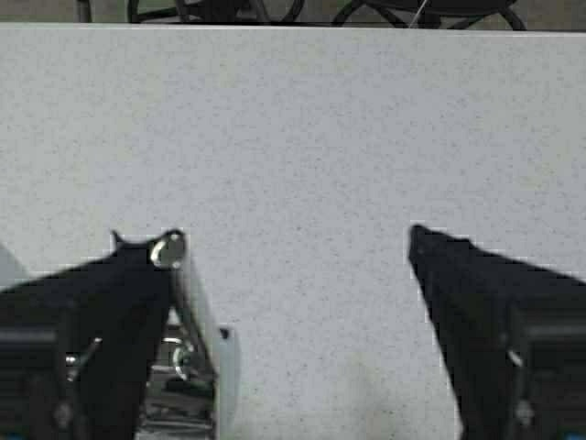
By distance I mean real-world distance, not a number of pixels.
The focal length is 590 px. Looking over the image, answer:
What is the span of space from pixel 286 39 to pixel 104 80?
0.535 feet

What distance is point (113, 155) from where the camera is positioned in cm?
46.3

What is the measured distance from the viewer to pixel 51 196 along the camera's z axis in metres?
0.443

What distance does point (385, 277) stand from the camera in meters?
0.392

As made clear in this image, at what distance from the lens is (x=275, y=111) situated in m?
0.480

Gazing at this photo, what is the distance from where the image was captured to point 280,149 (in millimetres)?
457

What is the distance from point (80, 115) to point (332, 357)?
0.297m

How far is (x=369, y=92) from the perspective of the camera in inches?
19.15

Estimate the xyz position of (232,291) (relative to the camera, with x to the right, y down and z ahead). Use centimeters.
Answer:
(-5.7, 5.7, 39.1)

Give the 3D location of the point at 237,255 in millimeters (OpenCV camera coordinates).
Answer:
(-56, 34, 406)

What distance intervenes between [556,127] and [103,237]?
0.351 metres

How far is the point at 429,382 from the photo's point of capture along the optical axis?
35.2 cm

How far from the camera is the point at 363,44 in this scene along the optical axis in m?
0.518

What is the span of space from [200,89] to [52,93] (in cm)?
13.0

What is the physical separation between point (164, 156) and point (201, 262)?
10.4 centimetres

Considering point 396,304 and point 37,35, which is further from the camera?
point 37,35

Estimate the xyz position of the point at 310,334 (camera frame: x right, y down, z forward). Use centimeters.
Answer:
(-0.5, 8.1, 37.2)

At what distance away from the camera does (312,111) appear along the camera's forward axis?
1.568ft
